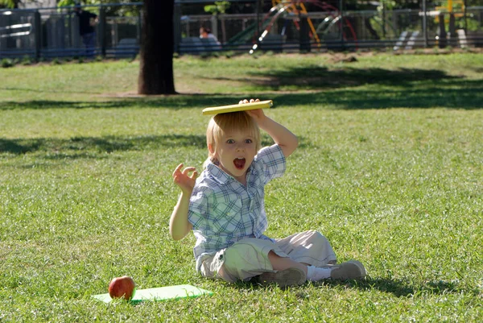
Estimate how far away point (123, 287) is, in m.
6.35
